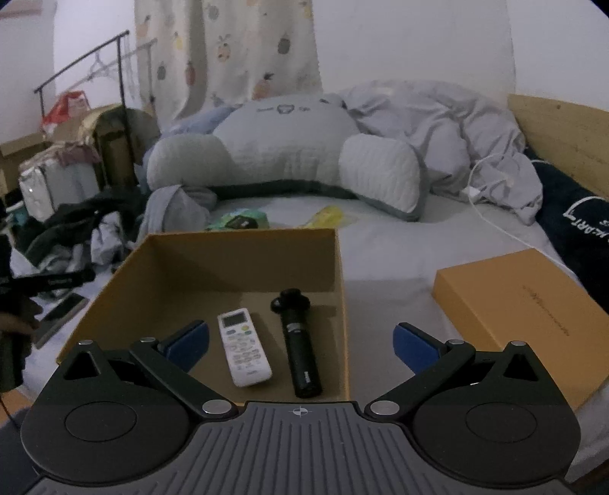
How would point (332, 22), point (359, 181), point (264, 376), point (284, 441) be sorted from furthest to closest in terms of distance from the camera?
1. point (332, 22)
2. point (359, 181)
3. point (264, 376)
4. point (284, 441)

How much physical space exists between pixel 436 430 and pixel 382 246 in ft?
1.753

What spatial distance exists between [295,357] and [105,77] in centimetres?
209.0

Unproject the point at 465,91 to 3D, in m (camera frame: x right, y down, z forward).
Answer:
(0.699, -0.711, 0.940)

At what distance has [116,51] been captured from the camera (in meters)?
1.109

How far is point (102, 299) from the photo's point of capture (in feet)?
0.945

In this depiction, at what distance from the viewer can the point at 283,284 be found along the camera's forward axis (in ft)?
1.433

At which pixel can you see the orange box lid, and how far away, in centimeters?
(532, 312), 29.2 centimeters

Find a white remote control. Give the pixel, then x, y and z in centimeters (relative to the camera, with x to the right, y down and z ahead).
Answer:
(243,348), at (-7.3, 11.3, 33.4)

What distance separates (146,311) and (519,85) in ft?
5.738

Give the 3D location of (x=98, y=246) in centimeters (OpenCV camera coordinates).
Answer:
(-45.0, -2.4, 51.2)

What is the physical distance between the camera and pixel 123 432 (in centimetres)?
4.1

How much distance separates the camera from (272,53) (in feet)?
3.838

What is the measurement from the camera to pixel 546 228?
0.566 meters

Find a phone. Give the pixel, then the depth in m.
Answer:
[64,308], 0.415 m

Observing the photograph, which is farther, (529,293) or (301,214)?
(301,214)

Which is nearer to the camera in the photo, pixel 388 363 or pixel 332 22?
pixel 388 363

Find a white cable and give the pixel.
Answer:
[509,235]

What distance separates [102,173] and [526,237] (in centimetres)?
188.5

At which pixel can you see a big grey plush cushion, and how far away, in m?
(285,152), 0.720 m

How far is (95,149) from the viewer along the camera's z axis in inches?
43.48

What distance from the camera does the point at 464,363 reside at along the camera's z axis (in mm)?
72
